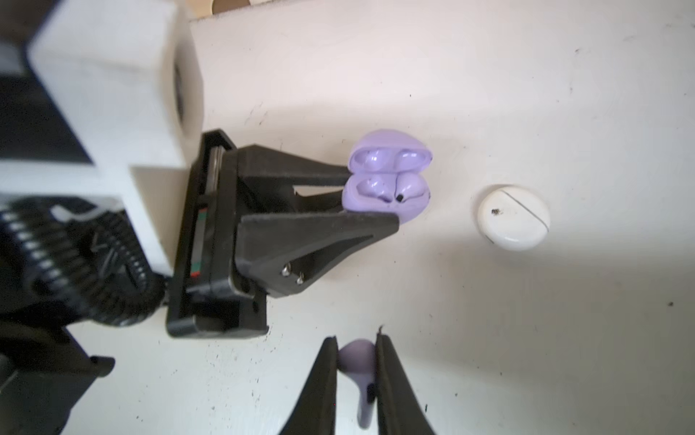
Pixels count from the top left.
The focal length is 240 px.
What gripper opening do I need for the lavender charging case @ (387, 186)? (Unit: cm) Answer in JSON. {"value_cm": 4.3}
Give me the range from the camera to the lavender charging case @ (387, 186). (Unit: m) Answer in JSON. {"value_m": 0.129}
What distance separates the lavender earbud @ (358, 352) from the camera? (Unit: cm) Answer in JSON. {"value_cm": 8.8}
